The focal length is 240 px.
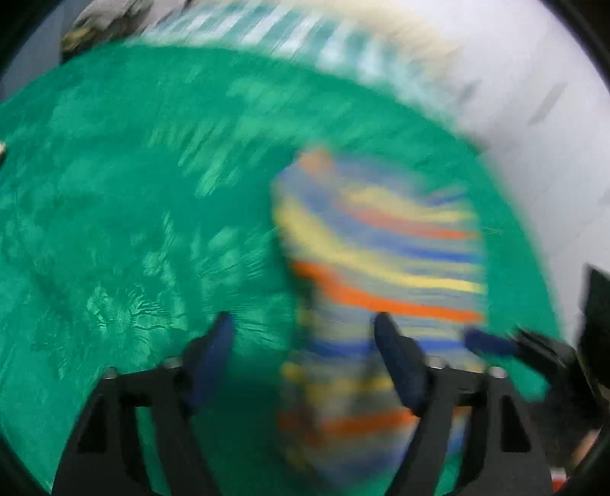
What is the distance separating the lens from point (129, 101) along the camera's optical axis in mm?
144

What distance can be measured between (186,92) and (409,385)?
278 mm

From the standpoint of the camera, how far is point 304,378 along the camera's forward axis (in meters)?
0.10

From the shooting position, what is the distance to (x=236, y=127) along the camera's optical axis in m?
0.17

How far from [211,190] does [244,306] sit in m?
0.07

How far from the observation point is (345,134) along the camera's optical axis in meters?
0.23

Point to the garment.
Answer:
(381, 260)

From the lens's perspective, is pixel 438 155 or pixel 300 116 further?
pixel 438 155

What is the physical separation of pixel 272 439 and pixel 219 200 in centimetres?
13.4

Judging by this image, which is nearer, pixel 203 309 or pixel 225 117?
pixel 203 309

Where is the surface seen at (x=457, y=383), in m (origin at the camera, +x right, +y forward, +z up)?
(0.053, 0.058, -0.045)

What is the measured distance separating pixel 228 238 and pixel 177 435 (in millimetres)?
99

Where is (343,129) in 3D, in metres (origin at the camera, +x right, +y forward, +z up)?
(0.047, 0.232, 0.136)

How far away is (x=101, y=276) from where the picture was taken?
8.5cm

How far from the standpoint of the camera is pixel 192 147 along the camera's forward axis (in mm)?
143

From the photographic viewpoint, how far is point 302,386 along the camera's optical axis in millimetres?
100

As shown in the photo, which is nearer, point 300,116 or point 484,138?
point 300,116

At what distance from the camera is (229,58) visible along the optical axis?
257 millimetres
